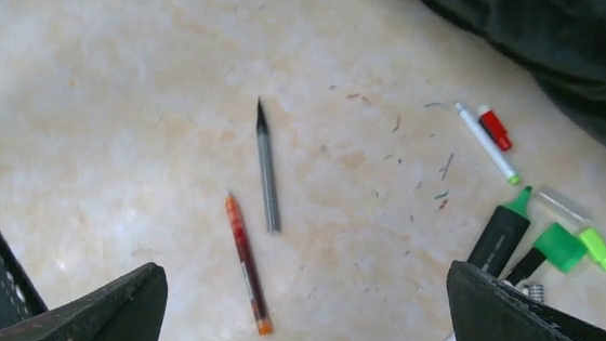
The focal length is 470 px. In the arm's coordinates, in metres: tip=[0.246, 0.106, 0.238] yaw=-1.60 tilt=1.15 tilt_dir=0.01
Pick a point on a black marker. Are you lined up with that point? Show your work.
Black marker: at (509, 223)
Going straight down, the gripper lands at: (334, 316)
Gap right in the picture ≈ 0.133 m
Gap up in the picture ≈ 0.067 m
Picture right, in the arm's axes = (cos(yaw), sin(yaw)) = (cos(-1.60), sin(-1.60)) = (-0.029, -1.000)
Picture up, in the arm's axes = (-sin(yaw), cos(yaw)) = (1.000, -0.029)
Move = gap right · picture right + gap up · picture up = 0.133 · (-0.029, -1.000) + 0.067 · (1.000, -0.029) = (0.063, -0.135) m
Goal = tip + move = (0.246, 0.106) + (0.063, -0.135) = (0.309, -0.029) m
Length of the move = √(0.063² + (-0.135)²) = 0.149 m
Lined up (within 0.02 m)? 0.149 ≥ 0.02, so no
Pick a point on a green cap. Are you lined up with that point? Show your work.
Green cap: at (563, 249)
Going straight down, the gripper lands at: (334, 316)
Gap right in the picture ≈ 0.172 m
Gap up in the picture ≈ 0.047 m
Picture right, in the arm's axes = (cos(yaw), sin(yaw)) = (cos(-1.60), sin(-1.60)) = (-0.029, -1.000)
Picture up, in the arm's axes = (-sin(yaw), cos(yaw)) = (1.000, -0.029)
Move = gap right · picture right + gap up · picture up = 0.172 · (-0.029, -1.000) + 0.047 · (1.000, -0.029) = (0.042, -0.173) m
Goal = tip + move = (0.246, 0.106) + (0.042, -0.173) = (0.288, -0.067) m
Length of the move = √(0.042² + (-0.173)²) = 0.178 m
Lined up (within 0.02 m)? 0.178 ≥ 0.02, so no
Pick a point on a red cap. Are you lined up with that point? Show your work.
Red cap: at (489, 119)
Going straight down, the gripper lands at: (334, 316)
Gap right in the picture ≈ 0.128 m
Gap up in the picture ≈ 0.154 m
Picture right, in the arm's axes = (cos(yaw), sin(yaw)) = (cos(-1.60), sin(-1.60)) = (-0.029, -1.000)
Picture up, in the arm's axes = (-sin(yaw), cos(yaw)) = (1.000, -0.029)
Move = gap right · picture right + gap up · picture up = 0.128 · (-0.029, -1.000) + 0.154 · (1.000, -0.029) = (0.150, -0.132) m
Goal = tip + move = (0.246, 0.106) + (0.150, -0.132) = (0.396, -0.026) m
Length of the move = √(0.150² + (-0.132)²) = 0.200 m
Lined up (within 0.02 m)? 0.200 ≥ 0.02, so no
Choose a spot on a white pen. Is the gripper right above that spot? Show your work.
White pen: at (512, 176)
Going straight down, the gripper lands at: (334, 316)
Gap right in the picture ≈ 0.142 m
Gap up in the picture ≈ 0.107 m
Picture right, in the arm's axes = (cos(yaw), sin(yaw)) = (cos(-1.60), sin(-1.60)) = (-0.029, -1.000)
Picture up, in the arm's axes = (-sin(yaw), cos(yaw)) = (1.000, -0.029)
Move = gap right · picture right + gap up · picture up = 0.142 · (-0.029, -1.000) + 0.107 · (1.000, -0.029) = (0.103, -0.145) m
Goal = tip + move = (0.246, 0.106) + (0.103, -0.145) = (0.349, -0.039) m
Length of the move = √(0.103² + (-0.145)²) = 0.178 m
Lined up (within 0.02 m)? 0.178 ≥ 0.02, so no
